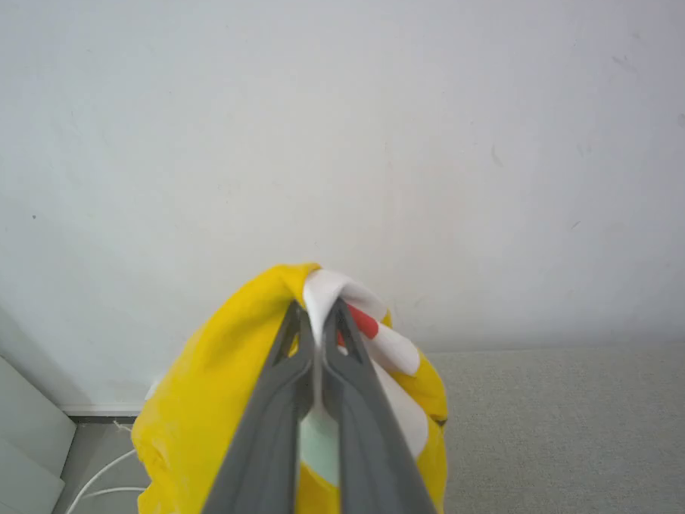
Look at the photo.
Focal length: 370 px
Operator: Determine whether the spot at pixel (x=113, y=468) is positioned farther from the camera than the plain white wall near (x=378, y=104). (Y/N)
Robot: Y
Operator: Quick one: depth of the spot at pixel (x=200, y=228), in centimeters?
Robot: approx. 53.0 cm
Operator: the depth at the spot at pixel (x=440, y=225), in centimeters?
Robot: approx. 50.5 cm
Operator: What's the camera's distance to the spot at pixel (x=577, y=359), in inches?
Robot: approx. 19.1 in
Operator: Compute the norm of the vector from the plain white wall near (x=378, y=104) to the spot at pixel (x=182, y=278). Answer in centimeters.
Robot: approx. 40.0 cm
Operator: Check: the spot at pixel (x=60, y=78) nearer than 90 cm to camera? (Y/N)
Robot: Y
